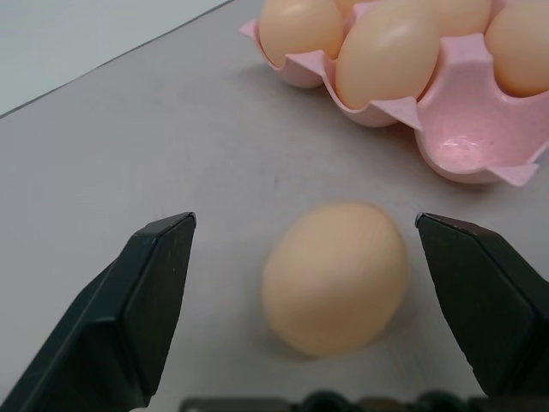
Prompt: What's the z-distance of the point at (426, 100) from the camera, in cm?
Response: 12.8cm.

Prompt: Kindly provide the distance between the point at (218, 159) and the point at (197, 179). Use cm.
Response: 1.3cm.

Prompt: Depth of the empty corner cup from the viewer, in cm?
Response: 13.0cm.

